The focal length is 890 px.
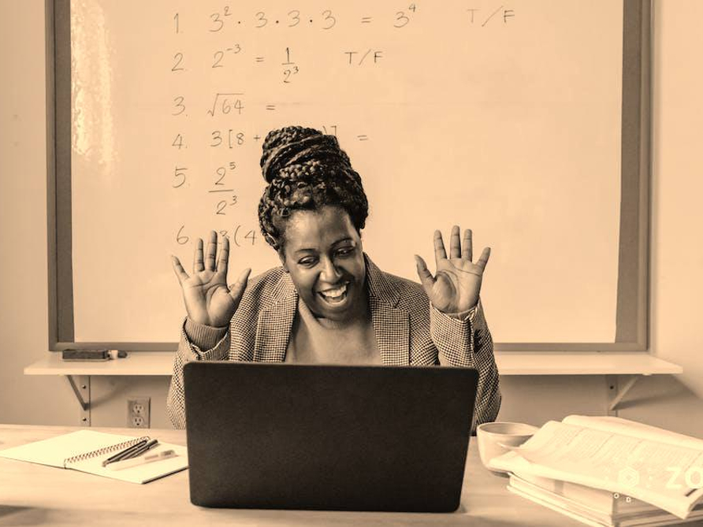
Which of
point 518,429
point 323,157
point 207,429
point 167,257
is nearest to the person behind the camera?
point 207,429

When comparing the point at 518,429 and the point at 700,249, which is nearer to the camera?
the point at 518,429

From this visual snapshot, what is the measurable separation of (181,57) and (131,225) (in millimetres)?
514

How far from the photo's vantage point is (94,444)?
4.45 ft

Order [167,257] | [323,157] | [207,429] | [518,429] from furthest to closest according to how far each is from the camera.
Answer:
[167,257], [323,157], [518,429], [207,429]

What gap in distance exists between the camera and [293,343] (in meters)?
1.85

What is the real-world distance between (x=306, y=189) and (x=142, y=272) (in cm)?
101

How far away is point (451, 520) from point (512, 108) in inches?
69.9

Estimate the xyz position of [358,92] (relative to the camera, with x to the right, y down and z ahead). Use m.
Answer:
(0.02, -0.50, 2.59)

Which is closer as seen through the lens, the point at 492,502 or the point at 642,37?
the point at 492,502

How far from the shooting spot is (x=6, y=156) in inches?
101

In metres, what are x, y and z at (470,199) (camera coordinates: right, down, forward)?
(0.34, -0.19, 2.61)

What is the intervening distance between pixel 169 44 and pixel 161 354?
2.99 ft

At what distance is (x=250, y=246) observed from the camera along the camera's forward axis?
2589mm

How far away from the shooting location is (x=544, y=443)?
47.3 inches

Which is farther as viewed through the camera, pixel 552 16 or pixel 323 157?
pixel 552 16

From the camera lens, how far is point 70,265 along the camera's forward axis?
257 centimetres

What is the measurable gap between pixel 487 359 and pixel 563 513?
0.65 metres

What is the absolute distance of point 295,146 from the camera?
1.78m

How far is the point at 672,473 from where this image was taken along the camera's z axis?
3.40ft

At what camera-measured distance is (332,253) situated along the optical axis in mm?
1750

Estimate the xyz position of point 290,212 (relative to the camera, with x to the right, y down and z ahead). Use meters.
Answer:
(-0.12, -0.10, 1.75)

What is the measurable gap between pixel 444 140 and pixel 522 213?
1.02 ft
